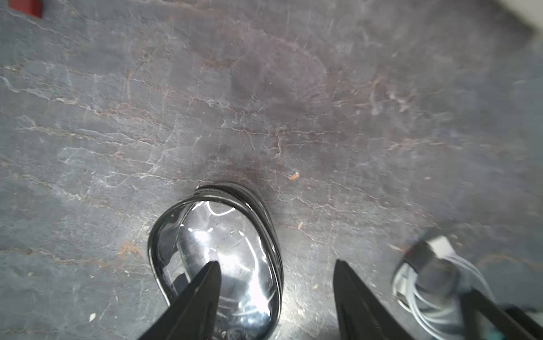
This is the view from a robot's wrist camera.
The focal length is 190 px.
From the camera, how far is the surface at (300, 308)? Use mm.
Maybe 167 millimeters.

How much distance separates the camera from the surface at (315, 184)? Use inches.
Roughly 6.3 inches.

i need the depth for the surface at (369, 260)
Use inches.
Looks like 6.7 inches.

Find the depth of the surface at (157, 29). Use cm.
The depth is 13.9 centimeters.

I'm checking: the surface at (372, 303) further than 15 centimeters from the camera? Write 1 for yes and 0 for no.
0

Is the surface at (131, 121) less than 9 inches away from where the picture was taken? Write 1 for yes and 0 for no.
1

